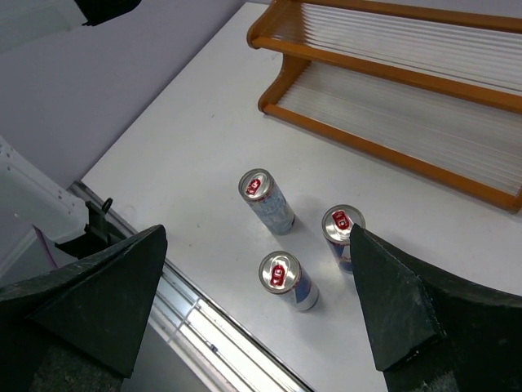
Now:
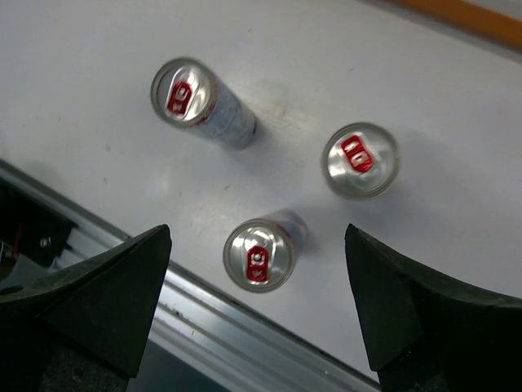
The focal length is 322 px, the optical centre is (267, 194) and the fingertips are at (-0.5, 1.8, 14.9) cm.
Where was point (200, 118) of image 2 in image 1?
[261, 197]
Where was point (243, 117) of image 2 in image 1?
[286, 209]
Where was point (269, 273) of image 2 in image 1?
[284, 280]
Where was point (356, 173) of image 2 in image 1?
[339, 230]
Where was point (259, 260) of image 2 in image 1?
[279, 273]
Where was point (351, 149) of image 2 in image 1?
[338, 217]
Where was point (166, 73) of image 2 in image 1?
[249, 175]
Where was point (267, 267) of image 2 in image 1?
[283, 277]
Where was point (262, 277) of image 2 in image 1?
[279, 283]
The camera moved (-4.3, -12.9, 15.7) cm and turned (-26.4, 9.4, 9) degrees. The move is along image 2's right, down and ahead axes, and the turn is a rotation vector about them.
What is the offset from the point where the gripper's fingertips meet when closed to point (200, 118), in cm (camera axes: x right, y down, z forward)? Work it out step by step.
Match in image 1: (261, 197)
Lens distortion: small
Without the rotation = (261, 197) rotated by (26.4, -9.4, -9) degrees = (191, 42)
Disparity in y = 42 - 118 = -76 px
Pixels from centre = 42 - 194 = -152 px
Depth = (focal length * move down - pixels from centre * move ahead) / disparity = (322 * (-12.9) - (-152) * 15.7) / (-76) = (-4153.8 - (-2386.4)) / (-76) = -1767.4 / (-76) = 23.3 cm
Right of the camera = (x - centre x) * depth / focal length = (200 - 267) * 23.3 / 322 = -4.8 cm
Down from the camera = (y - centre y) * depth / focal length = (118 - 194) * 23.3 / 322 = -5.5 cm
From the fingertips = (right, down, depth) - fingertips = (-4.8, -5.5, 23.3) - (-0.5, 1.8, 14.9) = (-4.3, -7.3, 8.4) cm
If I closed now, would that point be between the fingertips? no
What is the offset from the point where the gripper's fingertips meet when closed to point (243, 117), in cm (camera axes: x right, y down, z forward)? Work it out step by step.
Match in image 1: (286, 209)
Lens distortion: small
Without the rotation = (286, 209) rotated by (26.4, -9.4, -9) degrees = (221, 53)
Disparity in y = 53 - 117 = -64 px
Pixels from centre = 53 - 194 = -141 px
Depth = (focal length * move down - pixels from centre * move ahead) / disparity = (322 * (-12.9) - (-141) * 15.7) / (-64) = (-4153.8 - (-2213.7)) / (-64) = -1940.1 / (-64) = 30.3 cm
Right of the camera = (x - centre x) * depth / focal length = (243 - 267) * 30.3 / 322 = -2.3 cm
Down from the camera = (y - centre y) * depth / focal length = (117 - 194) * 30.3 / 322 = -7.2 cm
From the fingertips = (right, down, depth) - fingertips = (-2.3, -7.2, 30.3) - (-0.5, 1.8, 14.9) = (-1.8, -9.0, 15.4) cm
If I closed now, would that point be between the fingertips? no
